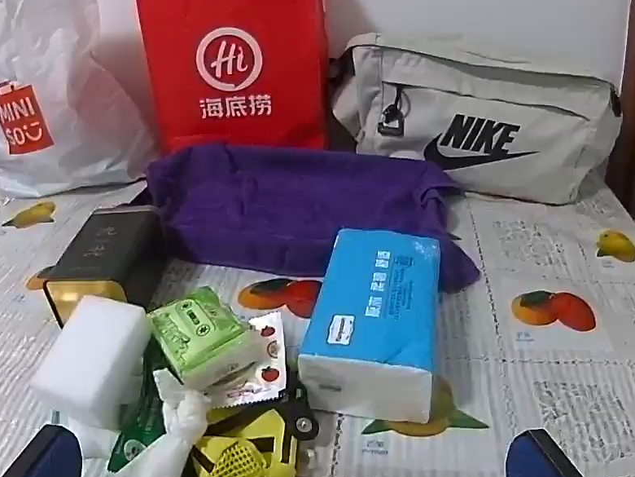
Does the blue tissue pack measure wider than 4 centimeters across? Yes or no?
Yes.

Estimate the camera's range to the blue tissue pack. (in centimeters)
31.8

Depth of the purple cloth tray from the viewer in centimeters?
57.4

